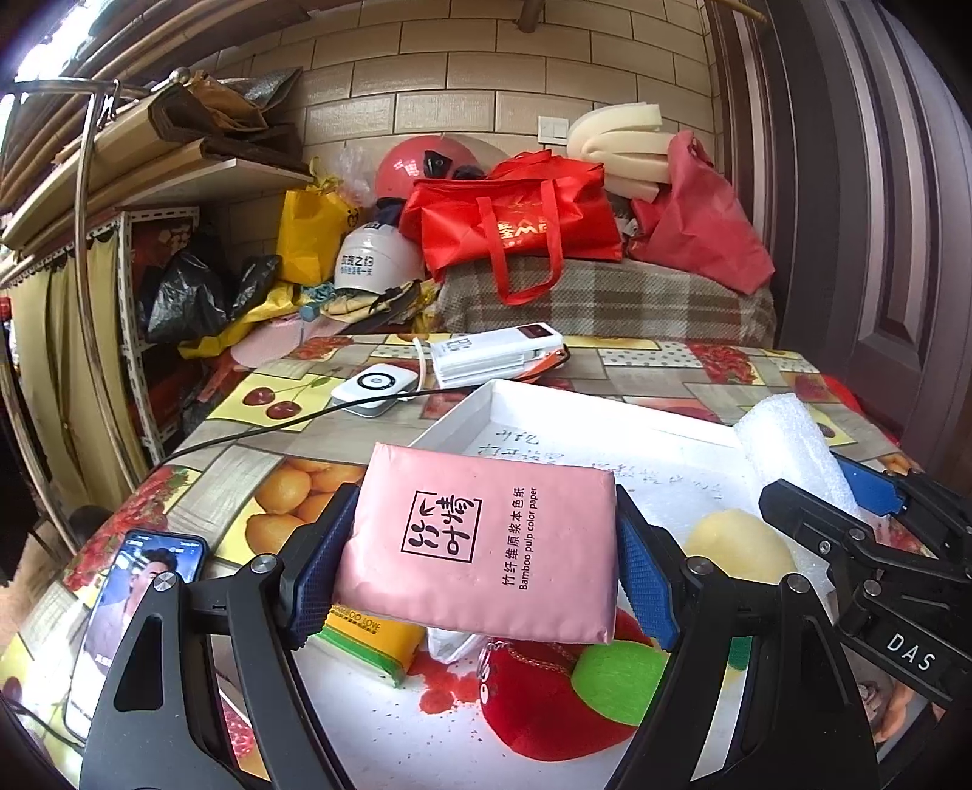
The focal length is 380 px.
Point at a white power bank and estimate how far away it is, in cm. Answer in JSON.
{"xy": [492, 356], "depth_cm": 40.7}
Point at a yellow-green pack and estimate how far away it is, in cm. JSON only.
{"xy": [371, 638], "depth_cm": 12.1}
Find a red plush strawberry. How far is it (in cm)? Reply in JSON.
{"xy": [547, 711], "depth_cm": 8.6}
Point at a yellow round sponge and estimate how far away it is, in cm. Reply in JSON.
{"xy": [739, 547], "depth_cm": 12.4}
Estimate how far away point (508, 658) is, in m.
0.10
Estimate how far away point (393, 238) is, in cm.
73.4
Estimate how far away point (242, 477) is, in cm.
24.3
